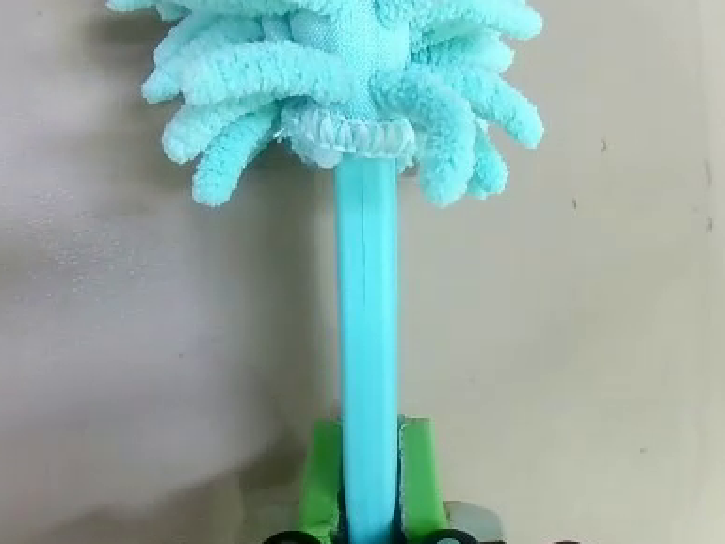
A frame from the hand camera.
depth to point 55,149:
12cm
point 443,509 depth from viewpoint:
12cm
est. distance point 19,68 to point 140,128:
3cm
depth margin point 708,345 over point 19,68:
14cm
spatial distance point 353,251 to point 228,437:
6cm
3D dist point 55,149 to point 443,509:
10cm
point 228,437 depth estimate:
14cm
